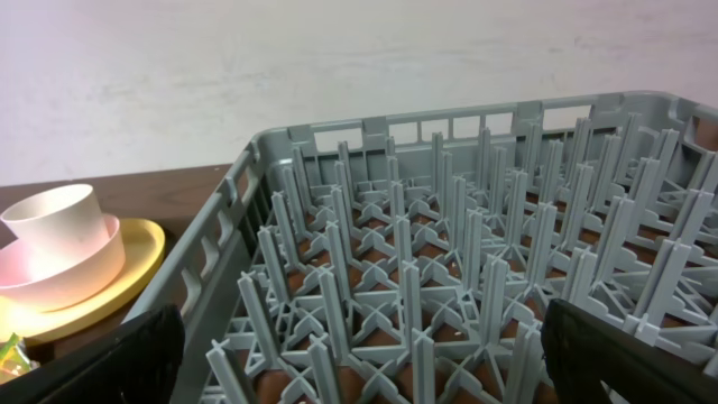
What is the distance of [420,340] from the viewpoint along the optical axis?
183mm

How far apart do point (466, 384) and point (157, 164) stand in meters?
0.593

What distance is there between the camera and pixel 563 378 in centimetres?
8.6

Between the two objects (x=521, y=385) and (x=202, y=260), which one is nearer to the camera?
(x=521, y=385)

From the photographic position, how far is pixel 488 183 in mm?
459

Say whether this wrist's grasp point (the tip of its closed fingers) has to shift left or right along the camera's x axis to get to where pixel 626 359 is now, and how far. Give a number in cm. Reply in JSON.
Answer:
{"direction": "right", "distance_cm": 5.0}

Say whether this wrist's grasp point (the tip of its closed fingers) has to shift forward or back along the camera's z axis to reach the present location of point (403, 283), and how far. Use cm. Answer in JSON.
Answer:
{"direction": "forward", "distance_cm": 14.9}

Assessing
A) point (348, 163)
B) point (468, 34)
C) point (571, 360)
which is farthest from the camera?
point (468, 34)

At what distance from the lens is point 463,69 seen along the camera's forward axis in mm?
528

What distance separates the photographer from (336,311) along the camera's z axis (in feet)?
0.824

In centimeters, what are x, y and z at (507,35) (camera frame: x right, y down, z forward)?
(21.3, -23.1, 50.6)

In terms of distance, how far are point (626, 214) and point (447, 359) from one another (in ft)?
0.576

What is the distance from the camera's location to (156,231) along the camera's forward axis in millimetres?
432

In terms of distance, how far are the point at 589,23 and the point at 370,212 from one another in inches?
15.97

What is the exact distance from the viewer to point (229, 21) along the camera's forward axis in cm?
51.0

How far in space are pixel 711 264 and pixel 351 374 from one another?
12.38 inches

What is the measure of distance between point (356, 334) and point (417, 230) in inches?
5.97

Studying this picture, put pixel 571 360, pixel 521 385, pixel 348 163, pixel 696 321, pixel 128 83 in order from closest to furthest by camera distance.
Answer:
pixel 571 360 → pixel 521 385 → pixel 696 321 → pixel 348 163 → pixel 128 83

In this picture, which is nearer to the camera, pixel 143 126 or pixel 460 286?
pixel 460 286

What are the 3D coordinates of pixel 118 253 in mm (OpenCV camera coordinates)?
(-252, 56, 384)

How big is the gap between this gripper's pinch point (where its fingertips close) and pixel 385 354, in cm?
18.2

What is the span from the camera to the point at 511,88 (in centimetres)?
53.9

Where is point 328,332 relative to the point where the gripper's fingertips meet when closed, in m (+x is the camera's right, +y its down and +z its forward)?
(-0.022, 0.072, 0.199)

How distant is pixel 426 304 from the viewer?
299 mm

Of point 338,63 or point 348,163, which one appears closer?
point 348,163

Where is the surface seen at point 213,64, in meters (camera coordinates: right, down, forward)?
(-0.211, -0.202, 0.538)

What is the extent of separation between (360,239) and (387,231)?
3.0 centimetres
